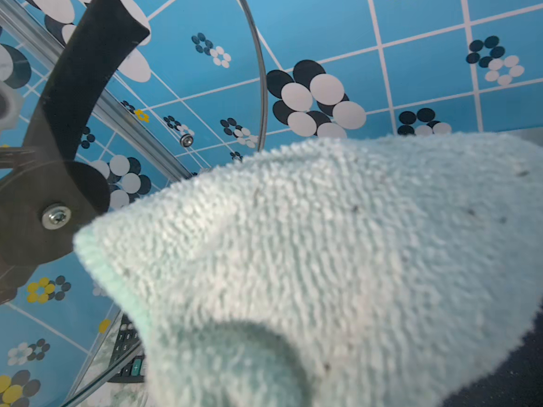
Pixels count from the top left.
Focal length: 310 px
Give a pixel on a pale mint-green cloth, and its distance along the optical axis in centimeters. 362,271, 6.0 cm
